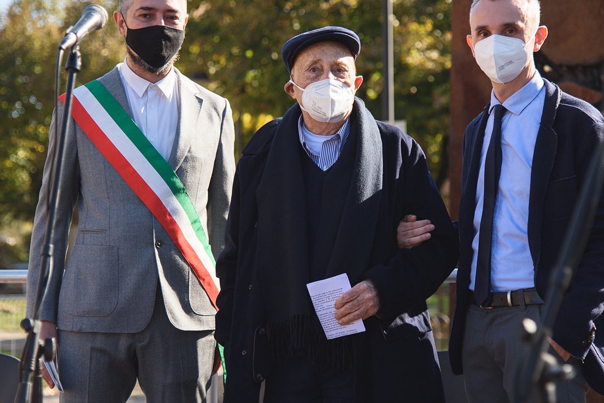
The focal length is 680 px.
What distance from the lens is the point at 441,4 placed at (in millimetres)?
12982

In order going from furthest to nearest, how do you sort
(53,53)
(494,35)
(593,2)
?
(53,53) → (593,2) → (494,35)

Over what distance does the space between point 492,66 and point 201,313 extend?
5.14 feet

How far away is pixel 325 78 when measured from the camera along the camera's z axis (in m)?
2.79

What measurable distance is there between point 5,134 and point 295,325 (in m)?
23.3

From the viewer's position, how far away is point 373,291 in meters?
2.56

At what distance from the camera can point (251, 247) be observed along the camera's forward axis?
2779 millimetres

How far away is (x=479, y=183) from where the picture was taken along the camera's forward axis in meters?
2.77

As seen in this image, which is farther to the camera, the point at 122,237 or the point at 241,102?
the point at 241,102

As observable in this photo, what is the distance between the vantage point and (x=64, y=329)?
274 cm

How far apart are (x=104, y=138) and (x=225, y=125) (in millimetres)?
570

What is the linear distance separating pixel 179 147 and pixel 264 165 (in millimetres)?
373

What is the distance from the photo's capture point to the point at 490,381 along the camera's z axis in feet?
8.71

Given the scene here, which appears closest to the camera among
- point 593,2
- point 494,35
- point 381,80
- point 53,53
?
point 494,35

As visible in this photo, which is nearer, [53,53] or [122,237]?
[122,237]

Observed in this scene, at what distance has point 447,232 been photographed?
2.74 m

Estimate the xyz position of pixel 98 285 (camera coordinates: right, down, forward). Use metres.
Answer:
(-0.81, 0.34, 2.72)

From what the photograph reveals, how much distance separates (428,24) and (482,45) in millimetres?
10228

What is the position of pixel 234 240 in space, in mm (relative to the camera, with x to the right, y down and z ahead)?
(-285, 164, 2858)

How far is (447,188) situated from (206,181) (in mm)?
13849

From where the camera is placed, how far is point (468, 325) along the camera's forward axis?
2.72 meters

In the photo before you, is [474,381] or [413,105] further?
[413,105]

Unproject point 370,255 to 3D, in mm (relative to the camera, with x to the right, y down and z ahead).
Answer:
(267, 213, 2649)
